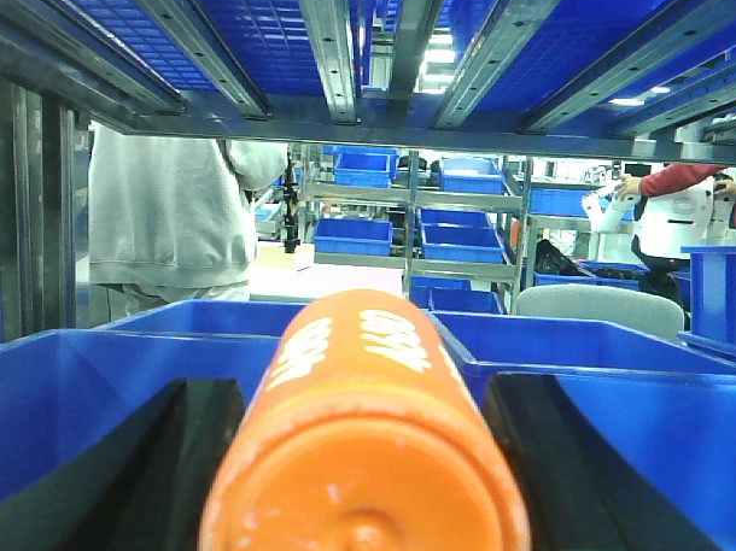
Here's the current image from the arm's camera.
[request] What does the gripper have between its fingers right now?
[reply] An orange cylindrical object
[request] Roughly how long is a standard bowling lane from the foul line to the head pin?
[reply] It is about 18.3 metres, or 60 feet, from the foul line to the head pin.
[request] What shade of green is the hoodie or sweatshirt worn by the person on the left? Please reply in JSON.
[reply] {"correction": "The top is not green", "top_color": "light grey"}
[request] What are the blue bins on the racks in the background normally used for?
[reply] They are normally used for storing and sorting parts or other items.
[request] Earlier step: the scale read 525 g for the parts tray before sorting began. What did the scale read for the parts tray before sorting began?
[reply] The scale read 525 g for the parts tray.
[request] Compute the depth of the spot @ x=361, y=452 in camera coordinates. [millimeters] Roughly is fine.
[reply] 87 mm
